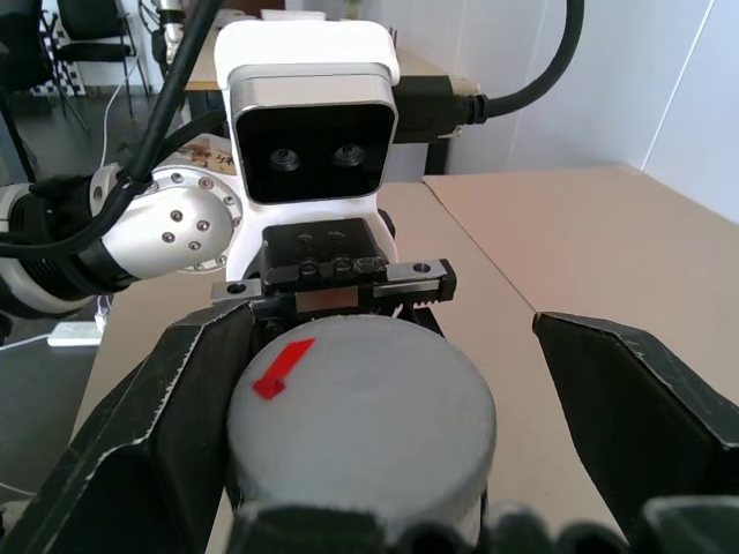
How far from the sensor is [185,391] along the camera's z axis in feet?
0.214

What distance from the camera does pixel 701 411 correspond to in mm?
60

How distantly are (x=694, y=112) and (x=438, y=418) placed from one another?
83.8cm

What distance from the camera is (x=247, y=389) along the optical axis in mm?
80

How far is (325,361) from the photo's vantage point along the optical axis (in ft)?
0.276

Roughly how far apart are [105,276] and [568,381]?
21.3 cm

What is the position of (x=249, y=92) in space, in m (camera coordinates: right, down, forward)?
(-0.027, -0.043, 0.106)

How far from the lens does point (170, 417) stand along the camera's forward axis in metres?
0.061

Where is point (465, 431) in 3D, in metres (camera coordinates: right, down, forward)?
(0.016, 0.025, 0.073)

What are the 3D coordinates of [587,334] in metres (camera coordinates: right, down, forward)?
(0.040, 0.011, 0.083)

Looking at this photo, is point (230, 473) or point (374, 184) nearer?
point (230, 473)

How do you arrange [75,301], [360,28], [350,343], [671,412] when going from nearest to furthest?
[671,412]
[350,343]
[360,28]
[75,301]

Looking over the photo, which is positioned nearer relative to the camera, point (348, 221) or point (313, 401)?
point (313, 401)

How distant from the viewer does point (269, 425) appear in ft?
0.240

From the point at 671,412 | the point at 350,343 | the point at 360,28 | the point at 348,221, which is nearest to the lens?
the point at 671,412

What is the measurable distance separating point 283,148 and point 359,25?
0.036 m

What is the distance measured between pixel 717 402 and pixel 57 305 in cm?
26.8

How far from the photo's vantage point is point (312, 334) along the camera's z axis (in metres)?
0.092

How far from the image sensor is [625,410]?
0.071 m

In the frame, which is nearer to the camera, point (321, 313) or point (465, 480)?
point (465, 480)

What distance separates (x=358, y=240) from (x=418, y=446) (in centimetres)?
8.2

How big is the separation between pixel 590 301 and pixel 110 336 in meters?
0.455

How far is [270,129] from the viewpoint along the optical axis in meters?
0.111
